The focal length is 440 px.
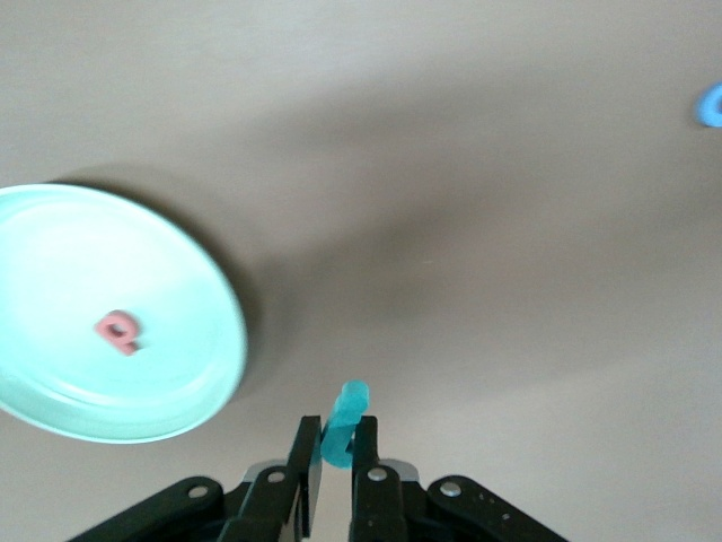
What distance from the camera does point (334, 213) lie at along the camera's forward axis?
0.28 metres

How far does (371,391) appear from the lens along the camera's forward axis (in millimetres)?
343

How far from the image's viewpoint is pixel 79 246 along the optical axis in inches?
10.90

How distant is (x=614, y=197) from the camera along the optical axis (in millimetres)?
281

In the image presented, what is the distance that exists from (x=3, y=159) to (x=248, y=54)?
0.16 m

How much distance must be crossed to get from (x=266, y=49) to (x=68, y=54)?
0.351 feet

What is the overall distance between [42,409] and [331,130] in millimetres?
287

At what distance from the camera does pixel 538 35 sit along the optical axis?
0.24m

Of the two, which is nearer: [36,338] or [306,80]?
[306,80]

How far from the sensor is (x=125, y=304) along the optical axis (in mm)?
297

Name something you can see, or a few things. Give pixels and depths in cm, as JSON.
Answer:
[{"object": "green plate", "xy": [69, 259], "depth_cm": 28.1}]

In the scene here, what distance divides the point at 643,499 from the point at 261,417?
1.207 feet

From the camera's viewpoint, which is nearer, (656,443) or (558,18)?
(558,18)

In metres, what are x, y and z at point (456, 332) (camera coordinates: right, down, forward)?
(0.068, 0.042, 0.322)

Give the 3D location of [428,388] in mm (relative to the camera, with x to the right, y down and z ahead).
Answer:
(50, 89, 345)

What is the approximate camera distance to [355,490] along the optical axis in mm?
111

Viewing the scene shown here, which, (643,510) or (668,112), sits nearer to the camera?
(668,112)

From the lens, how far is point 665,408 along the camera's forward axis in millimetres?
363
